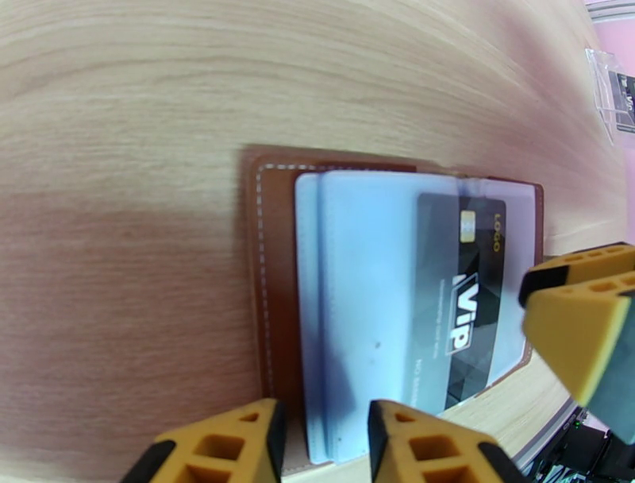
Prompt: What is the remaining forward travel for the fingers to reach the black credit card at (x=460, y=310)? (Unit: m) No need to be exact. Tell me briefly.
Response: 0.03 meters from the fingertips.

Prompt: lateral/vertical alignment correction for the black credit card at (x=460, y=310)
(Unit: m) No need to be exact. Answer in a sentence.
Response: It needs 0.05 meters to the right and 0.01 meters up.

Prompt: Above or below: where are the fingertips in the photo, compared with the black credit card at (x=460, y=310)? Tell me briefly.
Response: The fingertips appear below the black credit card at (x=460, y=310) in the photo.

